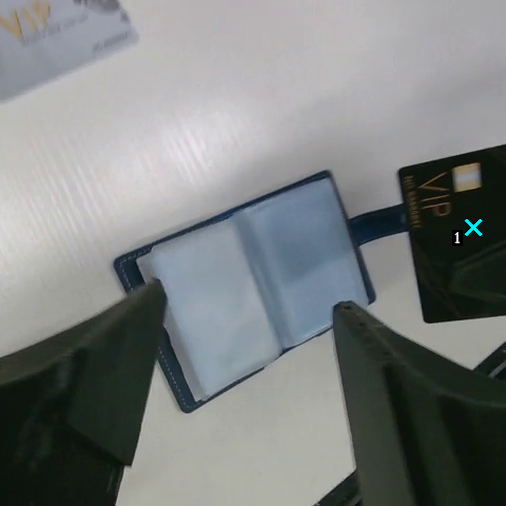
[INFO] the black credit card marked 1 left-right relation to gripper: Right
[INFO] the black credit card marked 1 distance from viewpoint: 0.174 m
